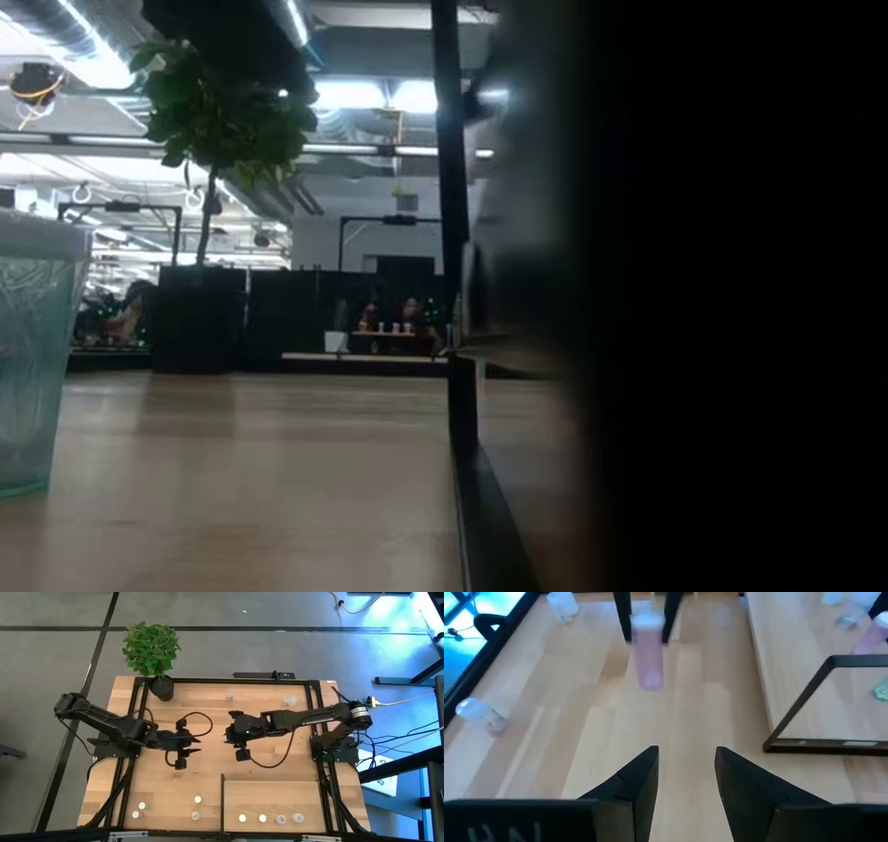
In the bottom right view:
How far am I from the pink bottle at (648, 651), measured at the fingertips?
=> Around 3.6 in
